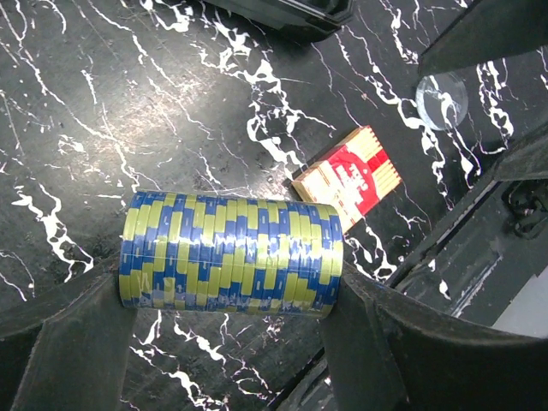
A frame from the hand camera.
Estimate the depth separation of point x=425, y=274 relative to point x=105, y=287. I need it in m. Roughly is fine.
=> Something like 0.33 m.
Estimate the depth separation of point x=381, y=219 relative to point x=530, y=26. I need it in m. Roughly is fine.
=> Something like 0.18 m.
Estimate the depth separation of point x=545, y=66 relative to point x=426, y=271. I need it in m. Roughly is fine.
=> Something like 0.07 m.
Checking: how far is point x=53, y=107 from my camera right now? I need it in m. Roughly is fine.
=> Maybe 0.27 m.
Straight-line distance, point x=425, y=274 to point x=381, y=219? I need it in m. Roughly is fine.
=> They're about 0.09 m apart.
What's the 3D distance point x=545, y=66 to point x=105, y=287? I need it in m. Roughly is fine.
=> It's about 0.58 m.
